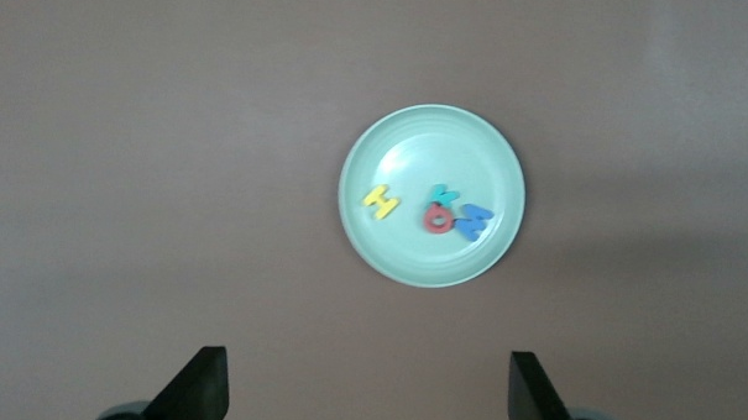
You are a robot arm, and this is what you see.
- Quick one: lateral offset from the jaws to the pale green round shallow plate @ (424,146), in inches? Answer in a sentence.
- Compared with the fingertips, the pale green round shallow plate @ (424,146) sits off to the side by 1.5 inches right.
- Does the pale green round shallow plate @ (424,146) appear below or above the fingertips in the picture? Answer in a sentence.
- The pale green round shallow plate @ (424,146) appears above the fingertips in the picture.
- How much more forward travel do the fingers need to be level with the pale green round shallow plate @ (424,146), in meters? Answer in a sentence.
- The approach-axis offset between the TCP and the pale green round shallow plate @ (424,146) is 0.382 meters.
